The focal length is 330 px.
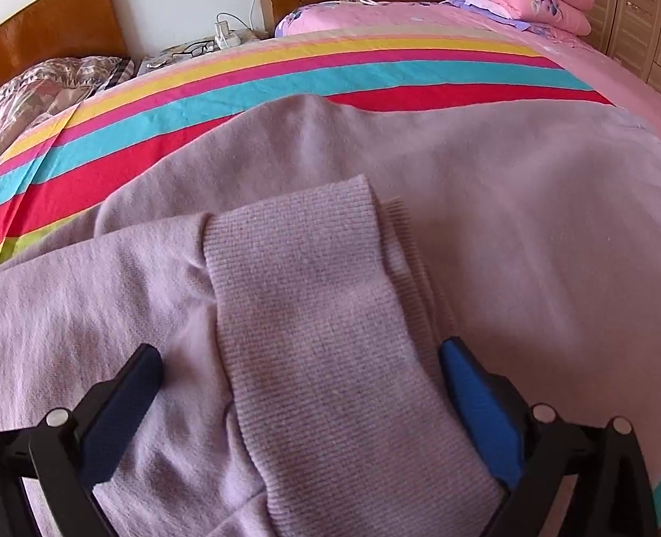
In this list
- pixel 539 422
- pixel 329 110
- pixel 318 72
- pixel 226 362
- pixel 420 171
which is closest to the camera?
pixel 539 422

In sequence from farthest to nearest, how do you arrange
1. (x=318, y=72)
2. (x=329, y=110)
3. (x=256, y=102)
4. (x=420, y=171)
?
(x=318, y=72)
(x=256, y=102)
(x=329, y=110)
(x=420, y=171)

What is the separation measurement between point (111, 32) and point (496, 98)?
1.461 metres

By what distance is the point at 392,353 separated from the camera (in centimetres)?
9.6

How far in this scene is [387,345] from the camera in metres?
0.097

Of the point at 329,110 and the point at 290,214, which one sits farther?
the point at 329,110

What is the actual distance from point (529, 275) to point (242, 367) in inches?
4.73

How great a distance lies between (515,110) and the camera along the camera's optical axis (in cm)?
21.2

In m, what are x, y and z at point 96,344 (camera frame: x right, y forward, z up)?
(-0.083, 0.096, -0.029)

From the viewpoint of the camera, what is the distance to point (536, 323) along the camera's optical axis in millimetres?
115

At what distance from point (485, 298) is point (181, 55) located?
1.342m

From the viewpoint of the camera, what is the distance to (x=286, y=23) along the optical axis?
3.195 ft

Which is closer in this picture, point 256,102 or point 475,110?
point 475,110

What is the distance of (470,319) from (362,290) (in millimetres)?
49

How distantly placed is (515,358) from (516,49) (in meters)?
0.509

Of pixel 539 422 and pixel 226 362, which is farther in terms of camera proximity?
pixel 226 362

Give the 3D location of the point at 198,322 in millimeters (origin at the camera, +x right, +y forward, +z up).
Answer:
(-41, 97, -17)

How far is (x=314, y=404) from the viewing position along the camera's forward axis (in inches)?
3.53

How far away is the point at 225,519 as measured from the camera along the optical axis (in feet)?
0.250

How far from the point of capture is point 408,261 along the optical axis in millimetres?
114

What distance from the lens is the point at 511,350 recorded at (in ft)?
0.366

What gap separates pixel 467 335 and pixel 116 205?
17.7 cm

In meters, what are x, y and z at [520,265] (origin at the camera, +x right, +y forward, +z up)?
(0.084, 0.129, 0.001)
